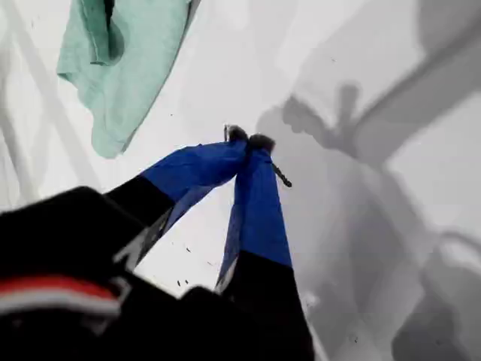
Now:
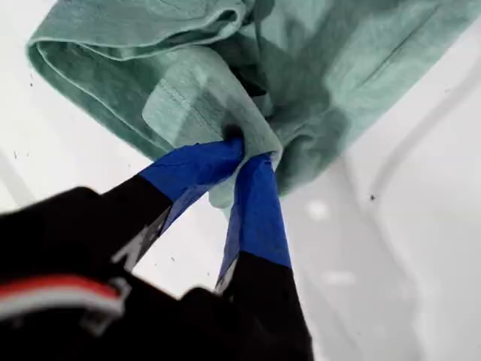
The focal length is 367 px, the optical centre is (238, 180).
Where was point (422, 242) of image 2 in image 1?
out of view
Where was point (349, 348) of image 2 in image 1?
[292, 148]
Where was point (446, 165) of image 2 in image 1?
out of view
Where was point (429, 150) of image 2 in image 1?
out of view
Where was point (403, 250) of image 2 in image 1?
out of view
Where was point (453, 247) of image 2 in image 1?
out of view
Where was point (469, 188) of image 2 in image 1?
out of view
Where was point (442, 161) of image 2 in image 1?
out of view
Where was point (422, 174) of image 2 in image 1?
out of view
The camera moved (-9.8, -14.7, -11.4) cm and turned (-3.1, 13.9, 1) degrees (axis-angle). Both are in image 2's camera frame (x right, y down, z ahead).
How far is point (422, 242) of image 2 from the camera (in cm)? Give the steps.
In image 1: out of view, so can't triangulate
Estimated depth ~ 23.3 cm
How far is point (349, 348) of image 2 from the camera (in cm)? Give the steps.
In image 1: (292, 148)
Lens distortion: small
Corrected for the turn = (292, 148) rotated by (3.1, -13.9, -1) degrees = (202, 128)
Disparity in y = 128 - 348 = -220 px
Pixels from centre = 128 - 180 = -52 px
Depth = (focal length * move down - pixels from centre * move ahead) / disparity = (367 * (-14.7) - (-52) * (-11.4)) / (-220) = (-5394.9 - 592.8) / (-220) = -5987.7 / (-220) = 27.2 cm
